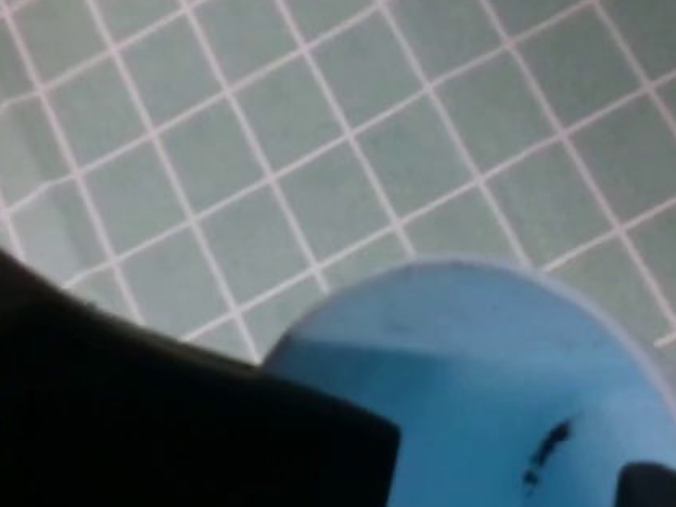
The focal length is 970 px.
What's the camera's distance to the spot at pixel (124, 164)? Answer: Depth: 45.0 centimeters.
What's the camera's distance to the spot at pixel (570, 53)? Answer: Depth: 42.6 centimeters.
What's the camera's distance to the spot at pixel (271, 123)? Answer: Depth: 44.2 centimeters.
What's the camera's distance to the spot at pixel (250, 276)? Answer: Depth: 43.0 centimeters.
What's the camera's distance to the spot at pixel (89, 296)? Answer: Depth: 44.0 centimeters.
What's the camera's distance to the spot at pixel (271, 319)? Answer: Depth: 42.4 centimeters.
